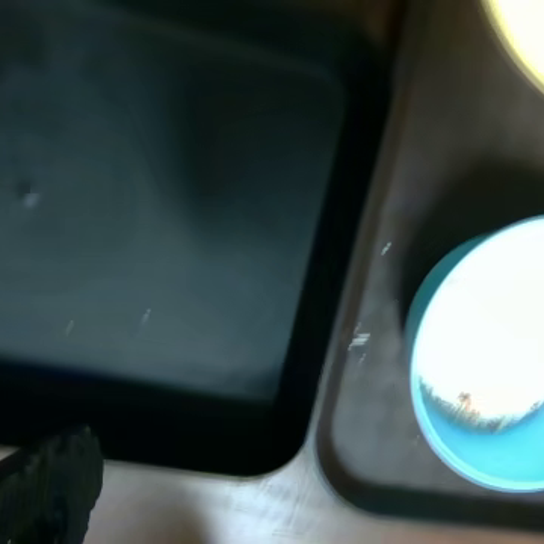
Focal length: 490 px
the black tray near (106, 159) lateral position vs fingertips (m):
left by 0.093
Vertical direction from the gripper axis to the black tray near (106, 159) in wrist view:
up
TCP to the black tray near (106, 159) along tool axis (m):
0.139
